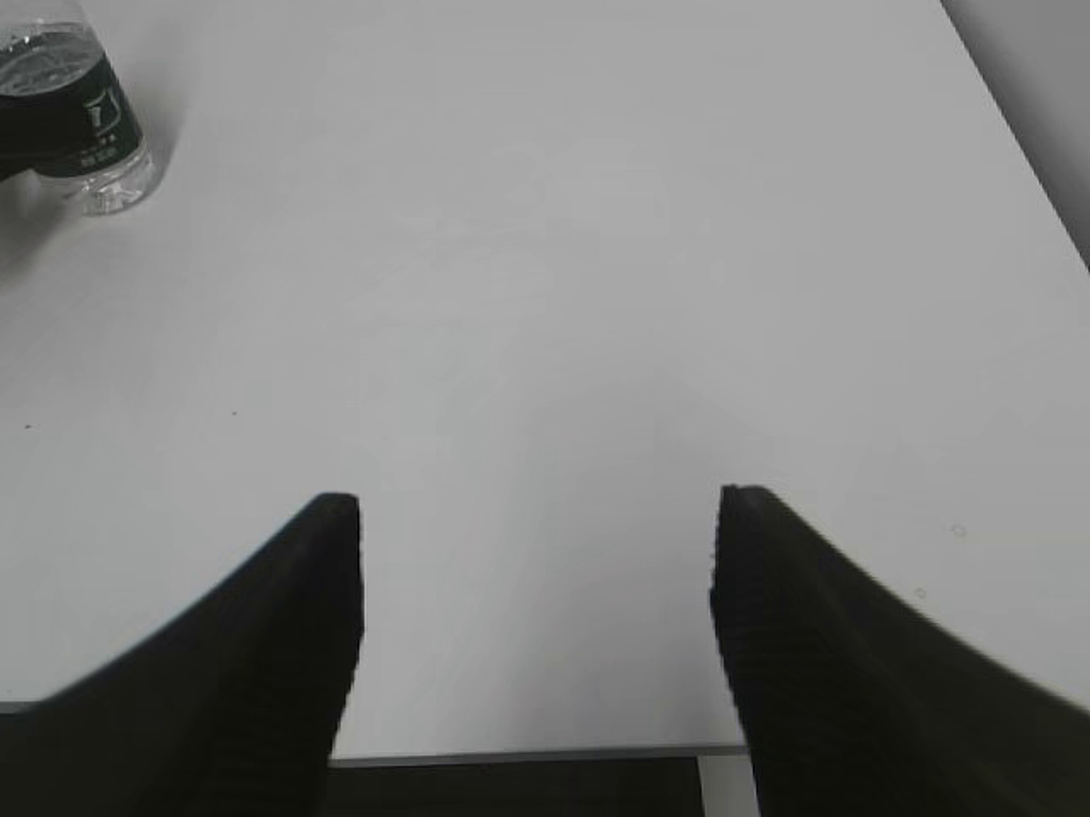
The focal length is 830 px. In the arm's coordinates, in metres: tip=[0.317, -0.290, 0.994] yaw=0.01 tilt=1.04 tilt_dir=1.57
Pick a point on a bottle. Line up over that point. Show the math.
Bottle: at (51, 51)
Where the gripper would land: (513, 804)
Offset right in the picture ≈ -0.230 m
Offset up in the picture ≈ 0.322 m
Picture right, in the arm's axes = (cos(yaw), sin(yaw)) = (cos(0.01), sin(0.01)) = (1.000, 0.010)
Picture up, in the arm's axes = (-sin(yaw), cos(yaw)) = (-0.010, 1.000)
Move = offset right * picture right + offset up * picture up = -0.230 * (1.000, 0.010) + 0.322 * (-0.010, 1.000) = (-0.233, 0.320) m
Goal = tip + move = (0.317, -0.290) + (-0.233, 0.320) = (0.084, 0.030) m
Distance to move = sqrt((-0.233)^2 + 0.320^2) = 0.396 m
Already lined up (within 0.02 m)? 0.396 >= 0.02, so no
